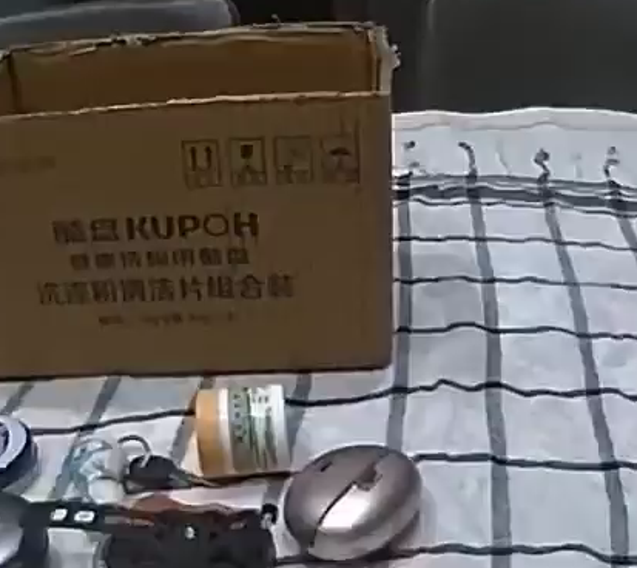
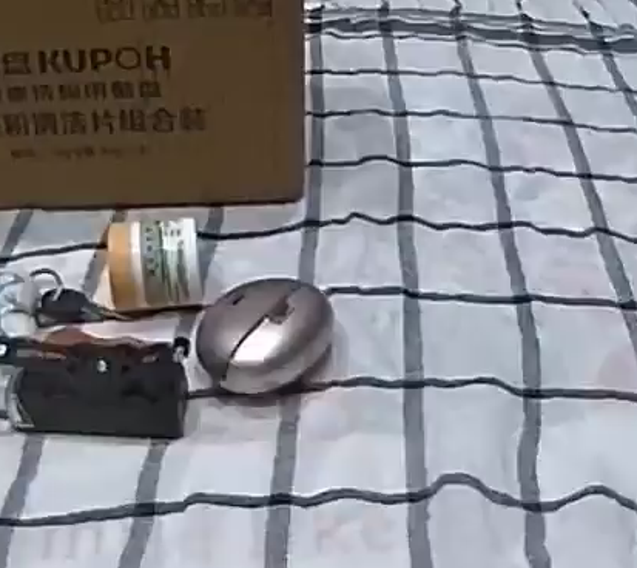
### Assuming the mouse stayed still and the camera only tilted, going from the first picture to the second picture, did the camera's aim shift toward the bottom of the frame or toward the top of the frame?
Toward the bottom of the frame.

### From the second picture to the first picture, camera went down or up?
Up.

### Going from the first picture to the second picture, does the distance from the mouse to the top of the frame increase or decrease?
Decrease.

